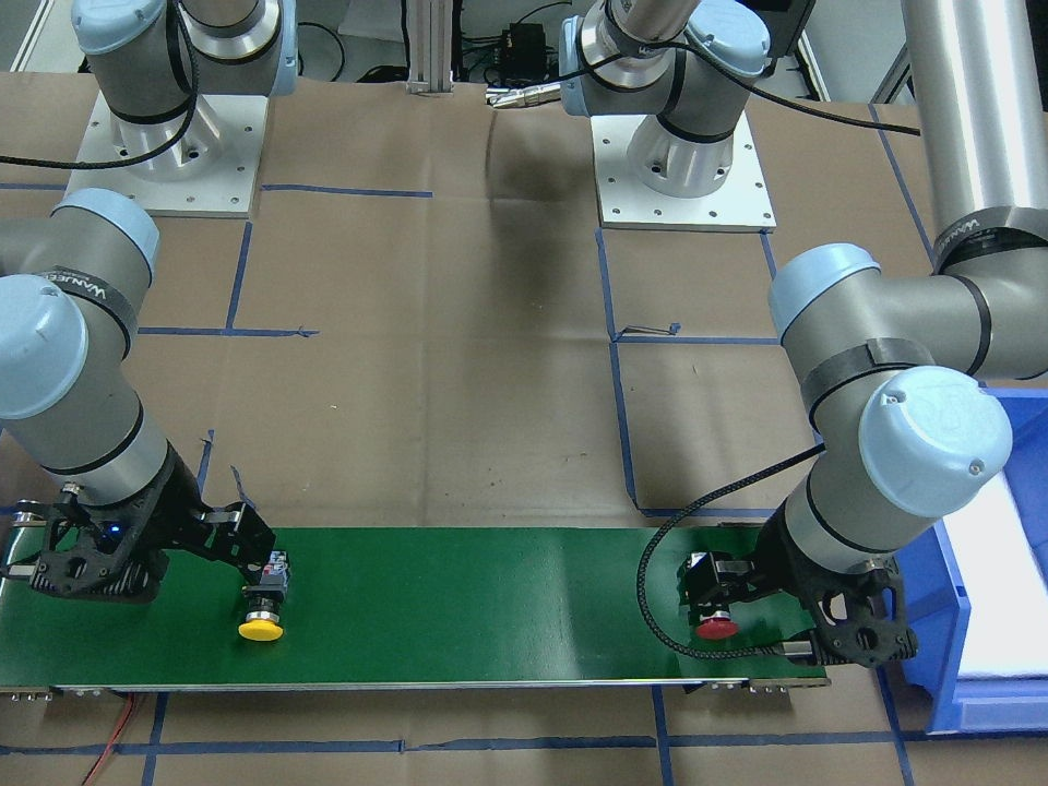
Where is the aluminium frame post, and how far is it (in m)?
(430, 23), 1.089 m
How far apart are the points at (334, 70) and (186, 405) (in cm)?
167.8
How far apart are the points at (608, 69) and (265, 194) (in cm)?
50.3
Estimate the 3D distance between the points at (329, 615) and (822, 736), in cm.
50.5
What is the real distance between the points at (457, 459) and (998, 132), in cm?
59.0
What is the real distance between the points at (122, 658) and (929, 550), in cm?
77.7
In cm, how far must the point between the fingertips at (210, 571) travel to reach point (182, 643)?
8.5
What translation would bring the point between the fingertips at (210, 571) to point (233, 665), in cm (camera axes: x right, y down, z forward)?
1.6, 8.9, 1.4
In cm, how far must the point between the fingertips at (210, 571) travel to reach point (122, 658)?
11.8
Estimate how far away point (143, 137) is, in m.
1.008
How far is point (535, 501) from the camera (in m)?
0.867
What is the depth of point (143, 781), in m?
0.710
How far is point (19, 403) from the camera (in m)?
0.441
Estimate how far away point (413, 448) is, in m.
0.892
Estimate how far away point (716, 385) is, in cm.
96.0
